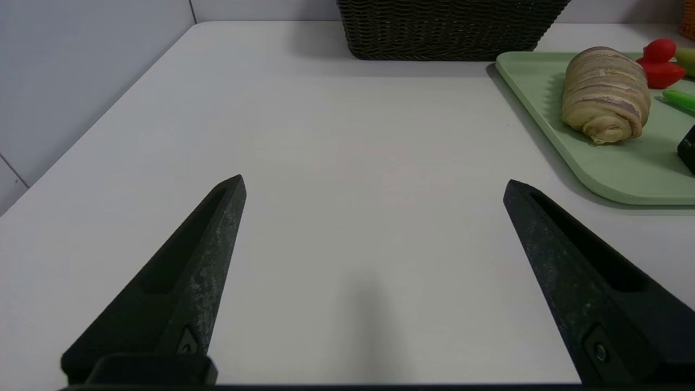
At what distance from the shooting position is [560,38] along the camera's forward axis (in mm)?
518

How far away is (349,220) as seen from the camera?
242mm

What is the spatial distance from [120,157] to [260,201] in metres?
0.142

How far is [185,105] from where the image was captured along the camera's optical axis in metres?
0.365

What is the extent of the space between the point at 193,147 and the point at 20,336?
0.571 ft

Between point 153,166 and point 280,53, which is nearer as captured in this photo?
point 153,166

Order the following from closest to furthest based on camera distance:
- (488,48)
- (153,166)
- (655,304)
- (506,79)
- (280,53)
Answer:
(655,304) < (153,166) < (506,79) < (488,48) < (280,53)

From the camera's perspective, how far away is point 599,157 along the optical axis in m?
0.291

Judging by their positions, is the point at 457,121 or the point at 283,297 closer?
the point at 283,297

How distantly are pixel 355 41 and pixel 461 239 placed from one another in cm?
30.0

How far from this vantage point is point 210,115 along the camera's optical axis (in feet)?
1.140

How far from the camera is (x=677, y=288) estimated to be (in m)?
0.201

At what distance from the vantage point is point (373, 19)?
0.398m

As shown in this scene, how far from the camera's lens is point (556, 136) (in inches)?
11.49

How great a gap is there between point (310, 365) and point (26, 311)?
16.2cm

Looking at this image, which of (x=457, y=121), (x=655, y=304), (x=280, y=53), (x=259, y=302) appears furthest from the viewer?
(x=280, y=53)

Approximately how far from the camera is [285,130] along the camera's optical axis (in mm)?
327

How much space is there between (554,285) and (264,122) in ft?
0.962

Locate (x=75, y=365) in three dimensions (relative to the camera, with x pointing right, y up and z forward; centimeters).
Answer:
(-4.8, -2.9, 6.1)

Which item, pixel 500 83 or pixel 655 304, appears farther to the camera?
pixel 500 83

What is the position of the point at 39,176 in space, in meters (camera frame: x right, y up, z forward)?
(-0.253, 0.017, 0.285)

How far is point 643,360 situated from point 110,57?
0.467 meters

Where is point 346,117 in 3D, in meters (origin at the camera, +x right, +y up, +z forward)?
(0.000, 0.078, 0.343)
